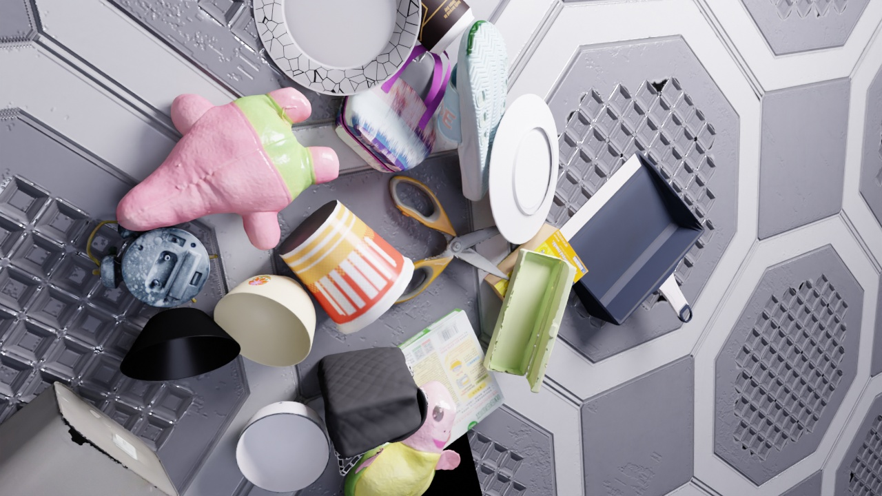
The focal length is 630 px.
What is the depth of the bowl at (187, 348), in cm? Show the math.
Edge pixels: (119, 368), (238, 344)
True size ~ 13.6 cm
Size in pixels = sqrt((238 - 119)**2 + (368 - 344)**2) = 121 px
Depth = focal length * true size / size in pixels = 630 * 13.6 / 121 = 70.8 cm
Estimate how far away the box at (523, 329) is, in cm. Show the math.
Edge pixels: (550, 255), (511, 374)
True size ~ 17.8 cm
Size in pixels = sqrt((550 - 511)**2 + (374 - 255)**2) = 125 px
Depth = focal length * true size / size in pixels = 630 * 17.8 / 125 = 89.7 cm
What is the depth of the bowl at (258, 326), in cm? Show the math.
Edge pixels: (213, 319), (316, 319)
True size ~ 12.2 cm
Size in pixels = 316 - 213 = 103 px
Depth = focal length * true size / size in pixels = 630 * 12.2 / 103 = 74.6 cm
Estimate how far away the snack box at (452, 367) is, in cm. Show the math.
Edge pixels: (429, 325), (480, 421)
True size ~ 15.9 cm
Size in pixels = sqrt((480 - 429)**2 + (421 - 325)**2) = 109 px
Depth = focal length * true size / size in pixels = 630 * 15.9 / 109 = 91.9 cm
